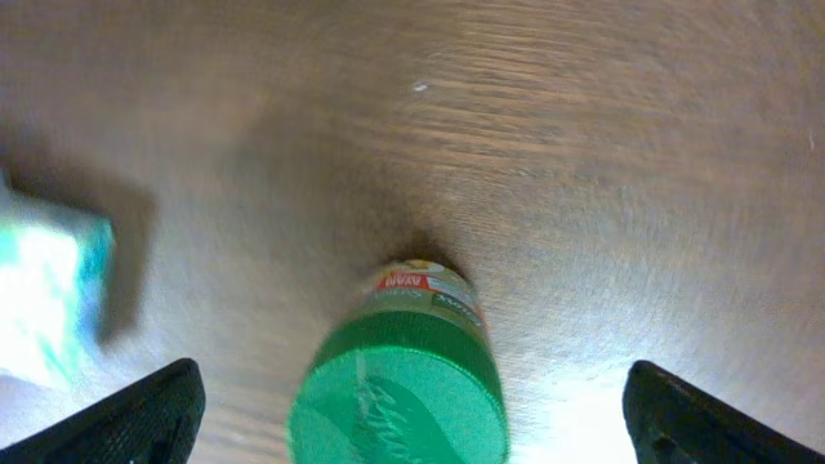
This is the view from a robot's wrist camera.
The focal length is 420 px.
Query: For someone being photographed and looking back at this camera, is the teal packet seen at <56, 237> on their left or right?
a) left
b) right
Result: b
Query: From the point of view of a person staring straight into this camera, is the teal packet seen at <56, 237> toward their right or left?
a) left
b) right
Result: b
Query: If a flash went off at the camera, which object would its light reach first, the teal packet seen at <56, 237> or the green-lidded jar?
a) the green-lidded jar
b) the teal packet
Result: a
